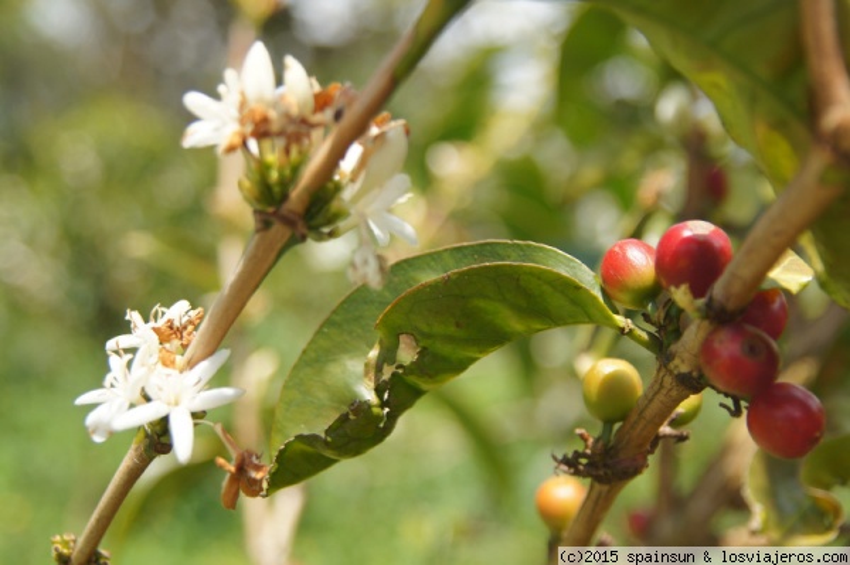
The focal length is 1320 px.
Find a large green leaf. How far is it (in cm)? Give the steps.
Location: (438, 324)
Endpoints: (271, 438), (568, 257)
Size in pixels = √((568 - 271)² + (438 - 257)²) = 348 px
Physical size ≈ 6.8 cm
Depth = focal length × physical size / size in pixels = 1320 × 6.8 / 348 = 25.8 cm
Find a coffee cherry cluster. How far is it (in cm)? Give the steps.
Location: (730, 341)
Endpoints: (636, 240), (815, 443)
Size in pixels = √((815 - 636)² + (443 - 240)²) = 271 px
Physical size ≈ 4.9 cm
Depth = focal length × physical size / size in pixels = 1320 × 4.9 / 271 = 23.9 cm
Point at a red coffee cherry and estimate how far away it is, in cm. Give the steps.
Location: (740, 360)
Endpoints: (703, 346), (778, 373)
Size in pixels = √((778 - 703)² + (373 - 346)²) = 80 px
Physical size ≈ 1.4 cm
Depth = focal length × physical size / size in pixels = 1320 × 1.4 / 80 = 23.1 cm
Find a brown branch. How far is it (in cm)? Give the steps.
Location: (293, 207)
Endpoints: (189, 366), (412, 29)
Size in pixels = √((412 - 189)² + (366 - 29)²) = 404 px
Physical size ≈ 7.2 cm
Depth = focal length × physical size / size in pixels = 1320 × 7.2 / 404 = 23.5 cm
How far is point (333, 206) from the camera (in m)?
0.239
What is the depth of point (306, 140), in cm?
24.1
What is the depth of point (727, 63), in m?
0.222
